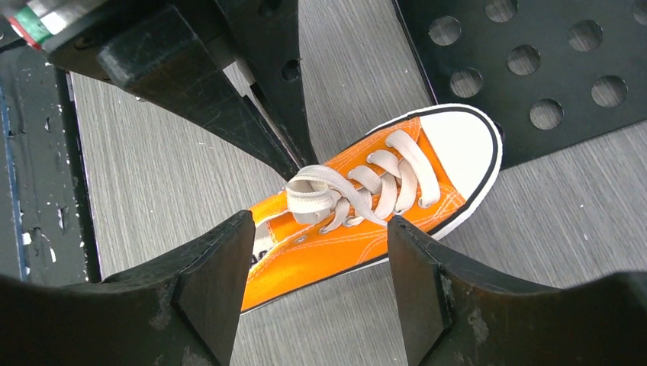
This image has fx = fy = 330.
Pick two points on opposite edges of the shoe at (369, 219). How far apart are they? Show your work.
True span ≈ 7.9 cm
Edge pixels: (342, 152), (386, 259)
Apparent span = √((386 − 342)² + (259 − 152)²) = 116 px
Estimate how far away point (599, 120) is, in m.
0.23
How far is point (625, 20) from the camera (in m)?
0.23
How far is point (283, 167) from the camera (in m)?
0.15
